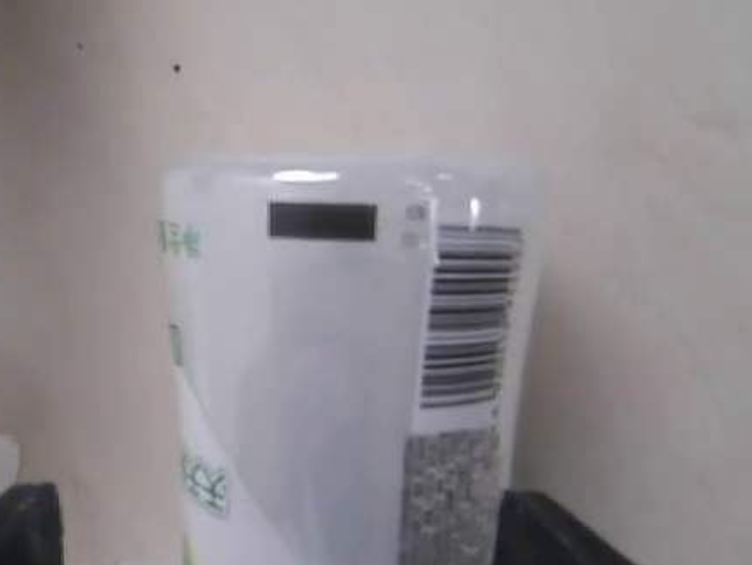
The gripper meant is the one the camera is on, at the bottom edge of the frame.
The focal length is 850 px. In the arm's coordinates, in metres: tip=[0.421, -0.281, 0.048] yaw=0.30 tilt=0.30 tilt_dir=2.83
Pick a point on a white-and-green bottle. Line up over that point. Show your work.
White-and-green bottle: pixel (342, 467)
Going straight down, the gripper lands at: (296, 535)
Gap right in the picture ~ 0.006 m
Gap up in the picture ~ 0.011 m
Picture right, in the arm's axes = (cos(yaw), sin(yaw)) = (cos(0.30), sin(0.30)) = (0.955, 0.296)
Picture up, in the arm's axes = (-sin(yaw), cos(yaw)) = (-0.296, 0.955)
Move = gap right * picture right + gap up * picture up = 0.006 * (0.955, 0.296) + 0.011 * (-0.296, 0.955) = (0.002, 0.012) m
Target = tip + move = (0.421, -0.281) + (0.002, 0.012) = (0.423, -0.269) m
Length of the move = sqrt(0.002**2 + 0.012**2) = 0.012 m
Lined up to begin with (within 0.02 m)? 0.012 < 0.02, so yes
